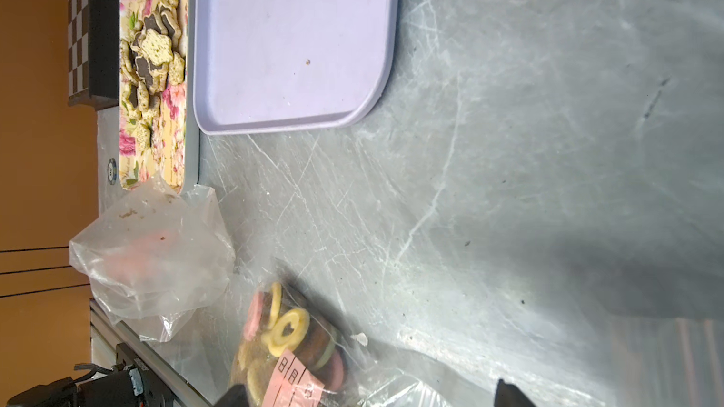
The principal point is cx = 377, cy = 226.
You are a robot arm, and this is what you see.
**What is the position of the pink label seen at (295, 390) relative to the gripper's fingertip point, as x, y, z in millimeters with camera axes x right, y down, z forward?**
[-46, 42, 91]

